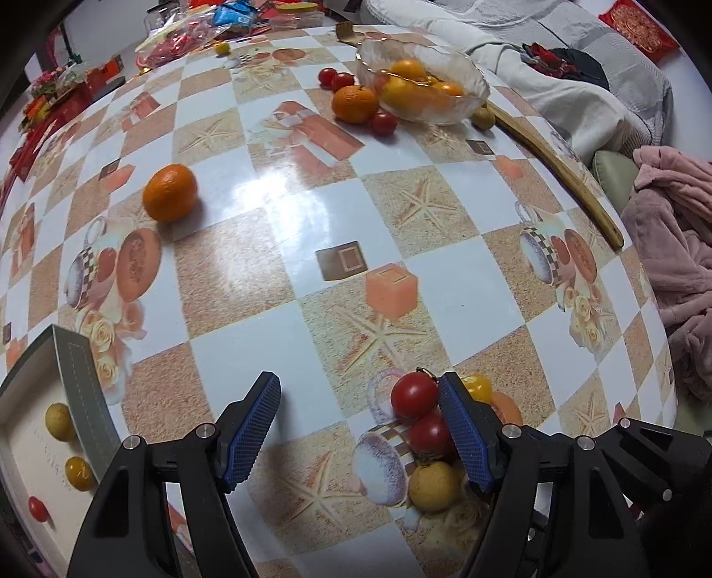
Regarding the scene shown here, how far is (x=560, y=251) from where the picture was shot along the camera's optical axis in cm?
18.0

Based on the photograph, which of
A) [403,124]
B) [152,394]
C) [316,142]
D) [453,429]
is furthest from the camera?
[403,124]

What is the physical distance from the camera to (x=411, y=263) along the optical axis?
0.16m

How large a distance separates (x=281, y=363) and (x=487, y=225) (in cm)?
16.1

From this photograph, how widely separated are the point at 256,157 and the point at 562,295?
24.9 cm

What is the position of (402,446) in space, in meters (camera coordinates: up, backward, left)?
(-0.073, -0.126, -0.023)

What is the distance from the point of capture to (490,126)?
0.20 metres

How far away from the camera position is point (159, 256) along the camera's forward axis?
5.43 inches

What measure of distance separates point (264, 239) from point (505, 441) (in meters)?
0.15

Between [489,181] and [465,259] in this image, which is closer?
[465,259]

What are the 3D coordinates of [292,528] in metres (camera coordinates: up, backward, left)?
(-0.118, -0.105, 0.035)

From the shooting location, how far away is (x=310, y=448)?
0.12 meters

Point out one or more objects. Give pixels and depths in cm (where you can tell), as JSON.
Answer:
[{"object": "grey-rimmed box", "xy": [73, 370]}, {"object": "tan longan", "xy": [433, 486], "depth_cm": 10.4}, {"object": "long wooden stick", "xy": [561, 171], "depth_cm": 20.1}, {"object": "green fruit", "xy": [483, 118], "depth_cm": 19.9}, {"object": "loose orange", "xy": [170, 192], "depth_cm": 12.2}]

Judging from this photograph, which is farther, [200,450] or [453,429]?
[453,429]

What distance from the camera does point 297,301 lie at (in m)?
0.14

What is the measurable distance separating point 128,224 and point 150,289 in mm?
64

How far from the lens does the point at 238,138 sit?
0.564 feet

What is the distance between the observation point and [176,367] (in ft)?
0.40
